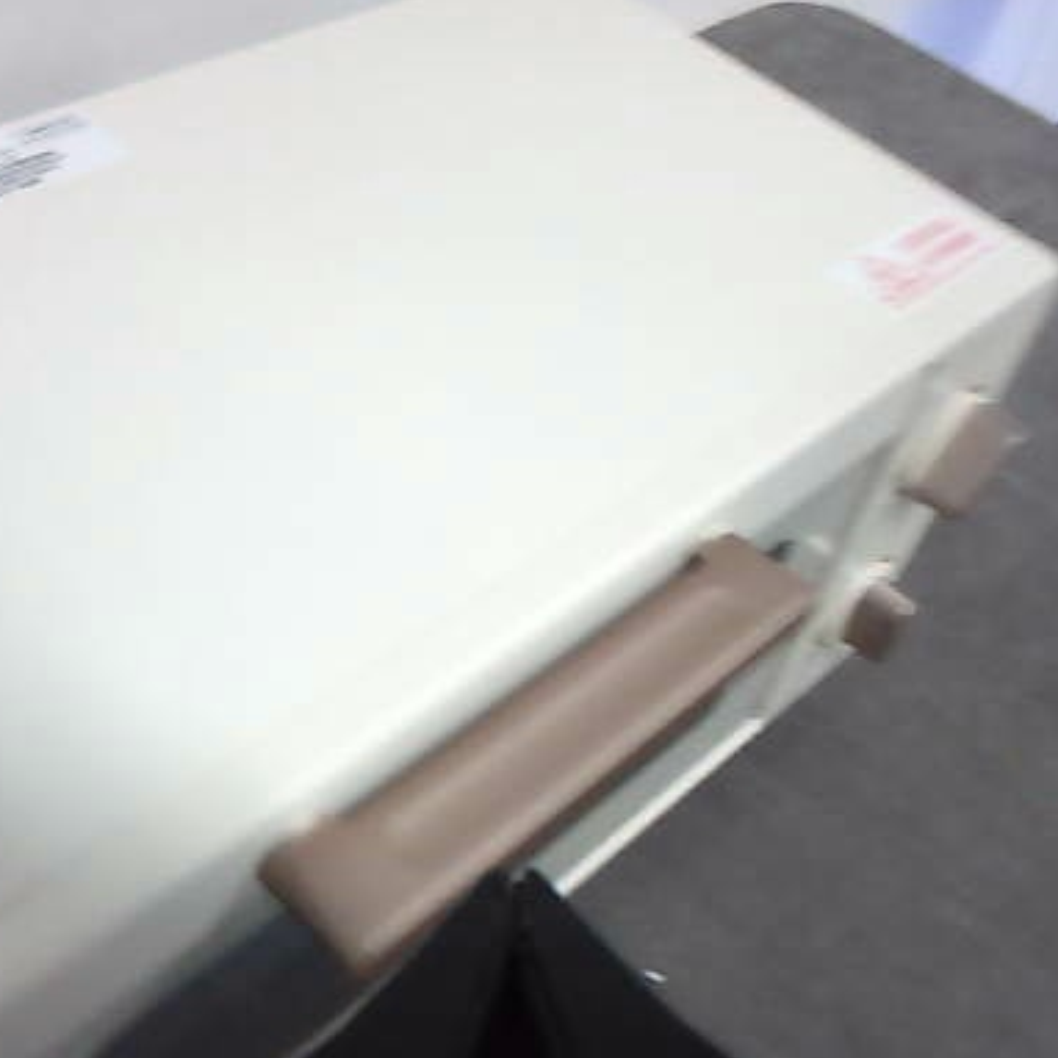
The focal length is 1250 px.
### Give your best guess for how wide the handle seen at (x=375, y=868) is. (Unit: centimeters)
Approx. 2.7 centimetres

